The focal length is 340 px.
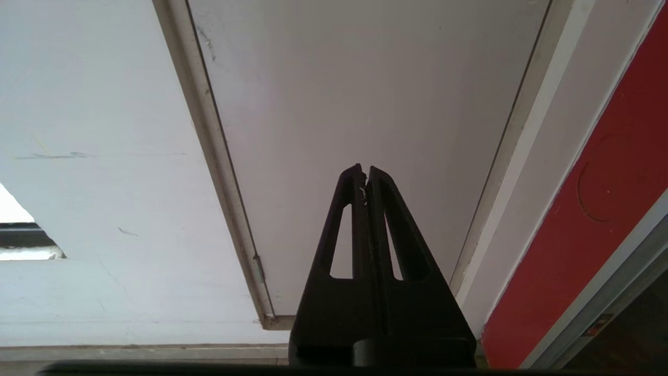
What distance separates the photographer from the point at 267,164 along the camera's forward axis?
65.3cm

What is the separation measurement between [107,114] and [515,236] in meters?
0.815

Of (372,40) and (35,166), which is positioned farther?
(35,166)

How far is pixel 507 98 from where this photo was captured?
0.568 metres

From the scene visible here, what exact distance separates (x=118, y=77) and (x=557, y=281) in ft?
2.766

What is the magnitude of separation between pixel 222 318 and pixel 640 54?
41.60 inches

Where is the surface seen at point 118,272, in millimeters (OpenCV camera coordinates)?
(-526, 202, 826)

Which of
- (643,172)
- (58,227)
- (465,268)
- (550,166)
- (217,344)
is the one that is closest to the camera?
(643,172)

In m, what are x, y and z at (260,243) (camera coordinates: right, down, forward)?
(-0.172, 0.123, 0.801)

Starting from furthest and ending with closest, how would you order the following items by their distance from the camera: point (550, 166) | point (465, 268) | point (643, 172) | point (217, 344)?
point (217, 344), point (465, 268), point (550, 166), point (643, 172)

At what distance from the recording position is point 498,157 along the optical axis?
645 millimetres

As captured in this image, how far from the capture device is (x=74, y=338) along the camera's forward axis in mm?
1051

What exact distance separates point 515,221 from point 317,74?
502mm

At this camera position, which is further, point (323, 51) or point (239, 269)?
point (239, 269)

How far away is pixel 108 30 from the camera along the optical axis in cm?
46.6

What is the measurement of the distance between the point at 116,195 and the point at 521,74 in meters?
0.760

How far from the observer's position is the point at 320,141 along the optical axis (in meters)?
0.620

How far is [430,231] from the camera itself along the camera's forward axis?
2.545ft

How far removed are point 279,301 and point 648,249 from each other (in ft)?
2.649

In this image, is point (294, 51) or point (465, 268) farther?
point (465, 268)

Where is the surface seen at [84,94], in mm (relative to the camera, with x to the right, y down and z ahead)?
(-387, -150, 525)

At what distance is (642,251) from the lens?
48.4cm

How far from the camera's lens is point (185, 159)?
607 millimetres
